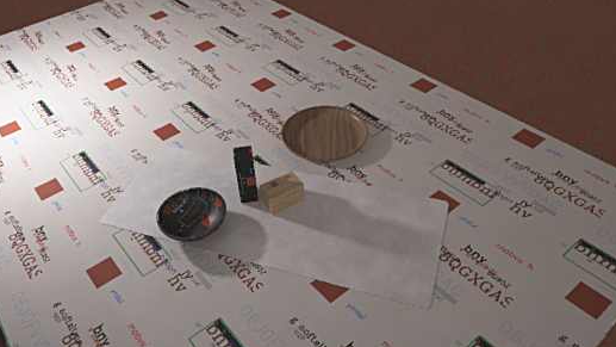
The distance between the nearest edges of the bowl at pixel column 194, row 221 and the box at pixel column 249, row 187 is 3.3 cm.
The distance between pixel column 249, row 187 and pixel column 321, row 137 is 23.0 cm.
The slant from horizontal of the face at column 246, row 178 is 90°.
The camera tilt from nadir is 47°.
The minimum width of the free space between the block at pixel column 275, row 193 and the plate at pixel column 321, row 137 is 7.1 cm.
